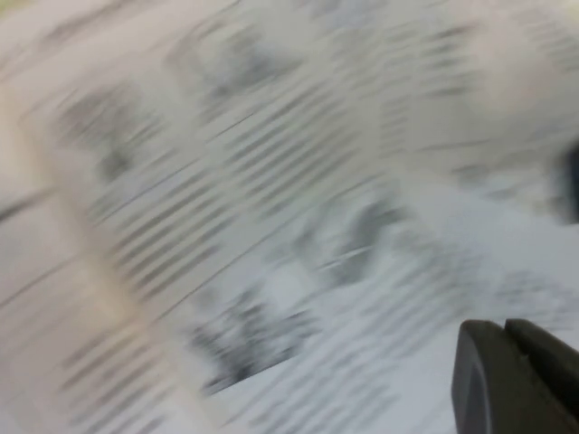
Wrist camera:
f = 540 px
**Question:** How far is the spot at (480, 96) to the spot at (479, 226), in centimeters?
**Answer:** 6

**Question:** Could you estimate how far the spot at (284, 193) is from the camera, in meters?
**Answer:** 0.22

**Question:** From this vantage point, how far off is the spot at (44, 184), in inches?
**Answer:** 8

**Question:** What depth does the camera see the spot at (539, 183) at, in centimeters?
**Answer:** 24

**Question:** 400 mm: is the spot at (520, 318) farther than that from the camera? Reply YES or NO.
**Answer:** NO.

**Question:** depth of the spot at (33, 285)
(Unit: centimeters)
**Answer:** 18

